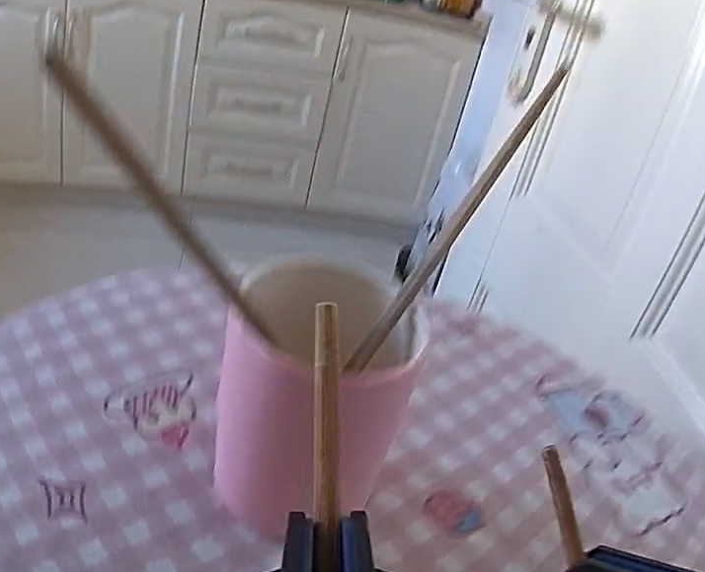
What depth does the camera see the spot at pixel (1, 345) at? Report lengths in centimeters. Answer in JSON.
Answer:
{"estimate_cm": 33.0}
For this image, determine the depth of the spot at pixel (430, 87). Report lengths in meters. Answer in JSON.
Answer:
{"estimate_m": 1.768}
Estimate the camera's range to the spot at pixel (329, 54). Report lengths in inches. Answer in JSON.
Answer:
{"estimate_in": 66.6}
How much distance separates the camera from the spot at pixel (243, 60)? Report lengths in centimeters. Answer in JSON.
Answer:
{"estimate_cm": 167.5}
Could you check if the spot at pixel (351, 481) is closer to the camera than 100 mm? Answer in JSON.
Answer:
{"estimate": false}
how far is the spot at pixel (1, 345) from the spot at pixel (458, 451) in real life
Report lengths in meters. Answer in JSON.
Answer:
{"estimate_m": 0.286}
